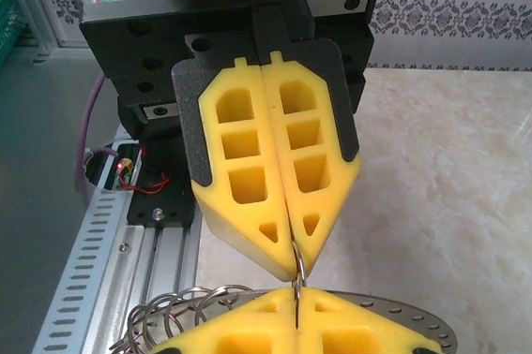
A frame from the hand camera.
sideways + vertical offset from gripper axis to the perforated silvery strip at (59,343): Left 205 mm; down 201 mm
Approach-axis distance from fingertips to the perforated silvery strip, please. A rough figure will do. 151 mm
